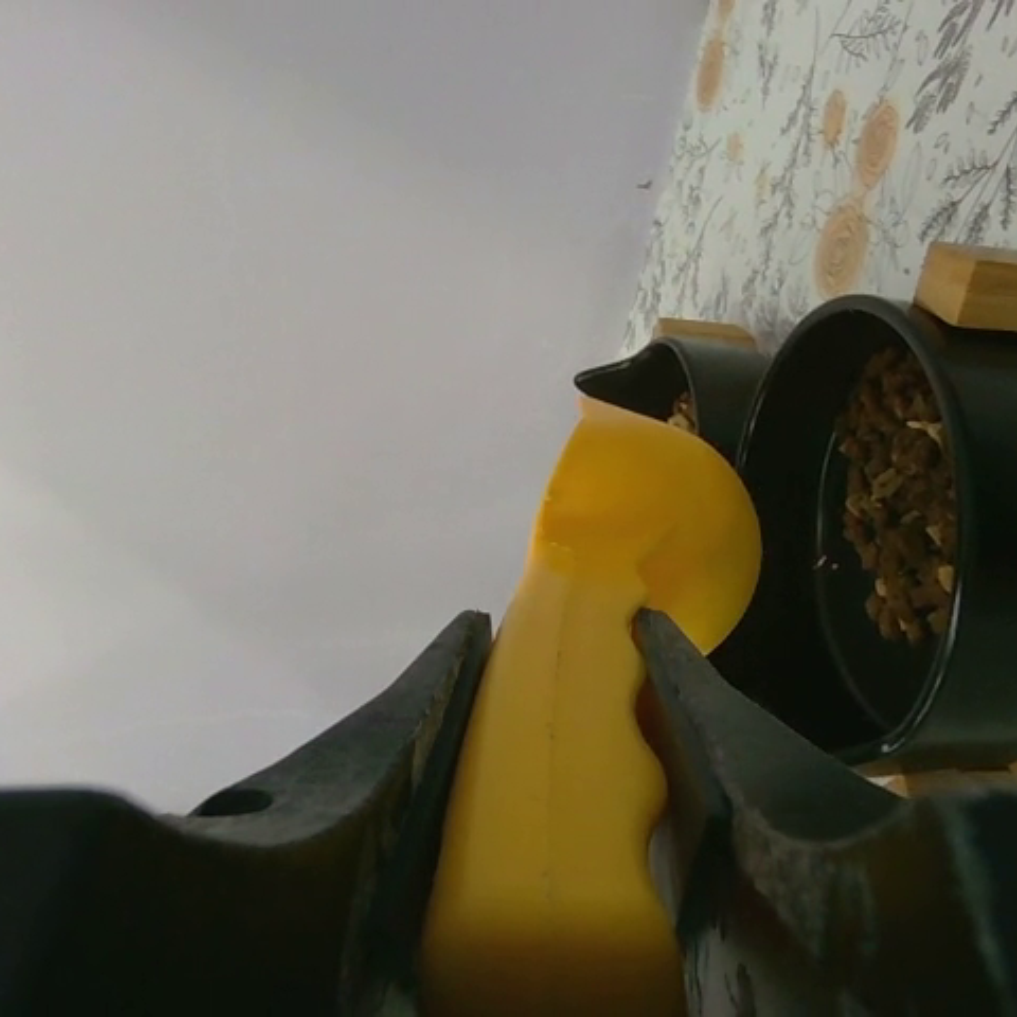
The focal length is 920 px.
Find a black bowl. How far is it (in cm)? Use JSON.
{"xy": [958, 700], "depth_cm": 19.6}
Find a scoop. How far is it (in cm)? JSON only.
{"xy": [547, 941], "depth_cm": 7.2}
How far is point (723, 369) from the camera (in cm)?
35.9
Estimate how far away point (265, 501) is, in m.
0.752
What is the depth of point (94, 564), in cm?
77.7
